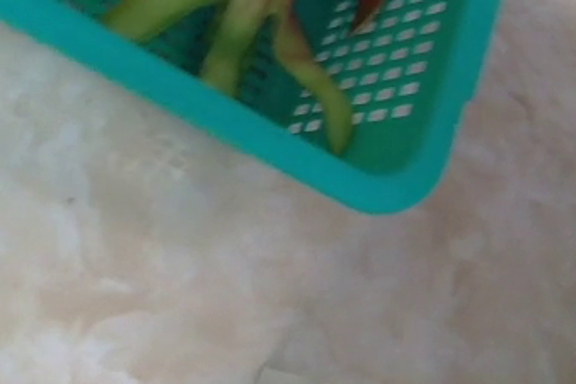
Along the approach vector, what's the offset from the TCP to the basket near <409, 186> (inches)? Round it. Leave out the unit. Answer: 5
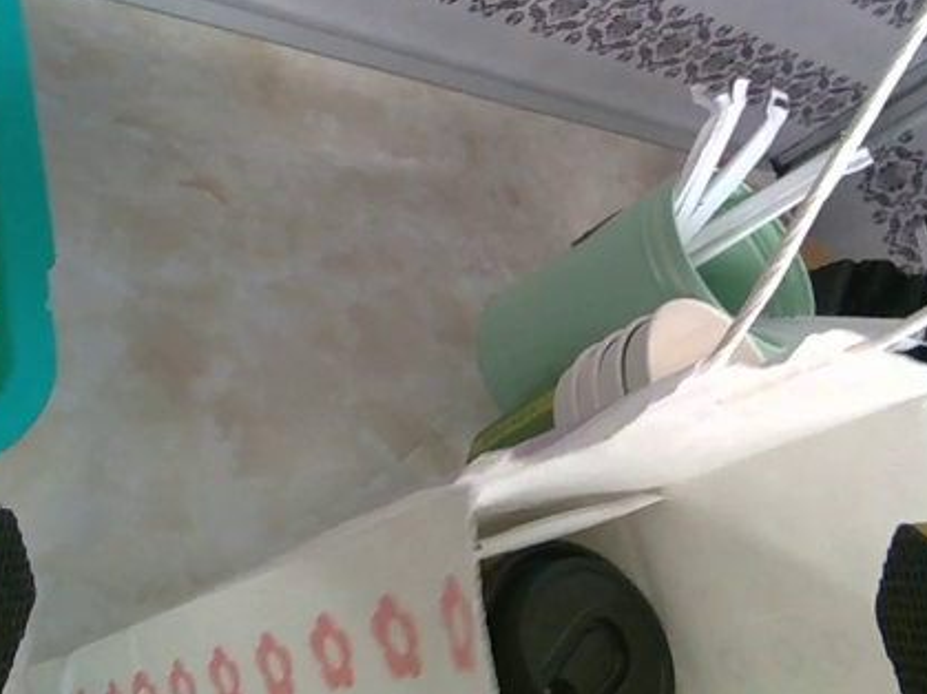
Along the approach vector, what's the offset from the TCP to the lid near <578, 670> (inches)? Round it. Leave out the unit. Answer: 5
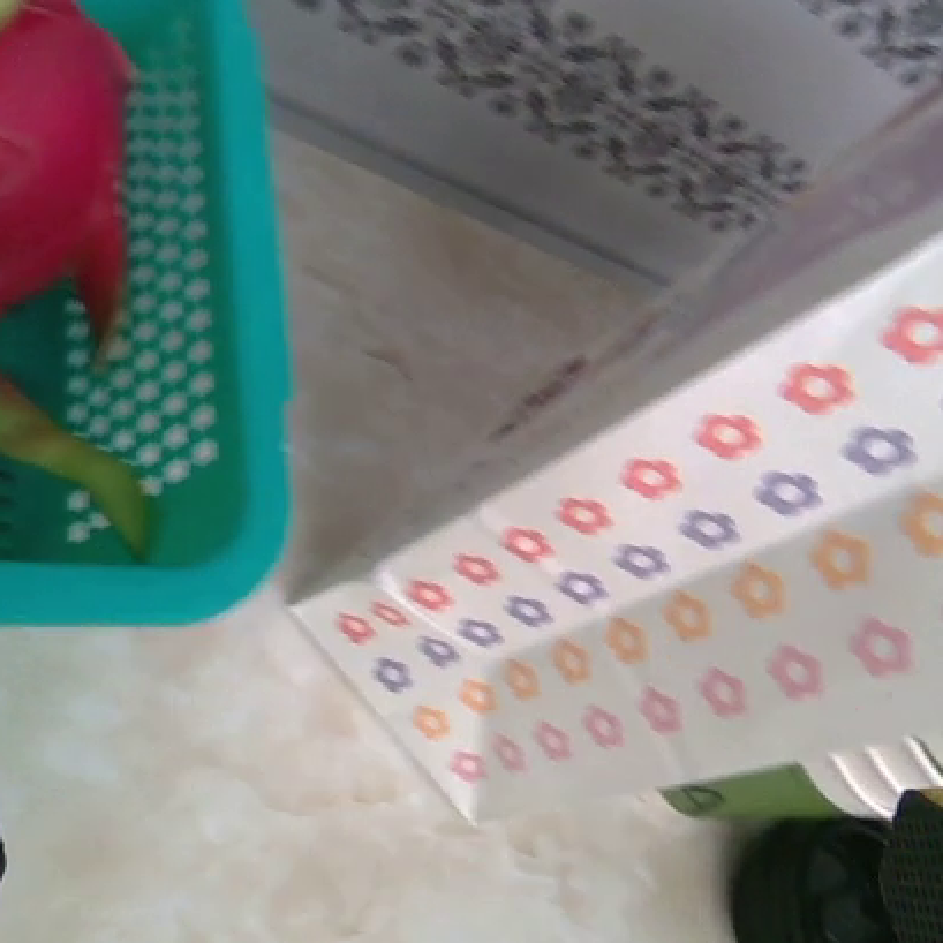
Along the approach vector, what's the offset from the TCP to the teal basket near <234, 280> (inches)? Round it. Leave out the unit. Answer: 7
